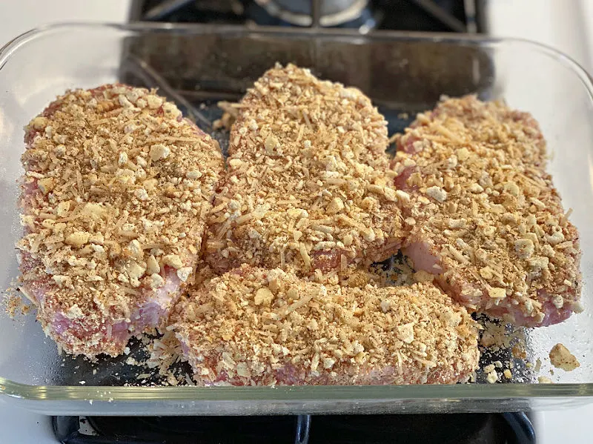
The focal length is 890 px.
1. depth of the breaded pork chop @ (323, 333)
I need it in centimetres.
around 36.7 centimetres
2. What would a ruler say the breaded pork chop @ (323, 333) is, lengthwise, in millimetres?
around 125 millimetres
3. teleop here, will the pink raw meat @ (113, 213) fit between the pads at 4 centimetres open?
no
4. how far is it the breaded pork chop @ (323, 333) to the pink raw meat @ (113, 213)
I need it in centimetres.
around 10.6 centimetres
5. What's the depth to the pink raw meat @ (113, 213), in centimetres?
around 38.8 centimetres
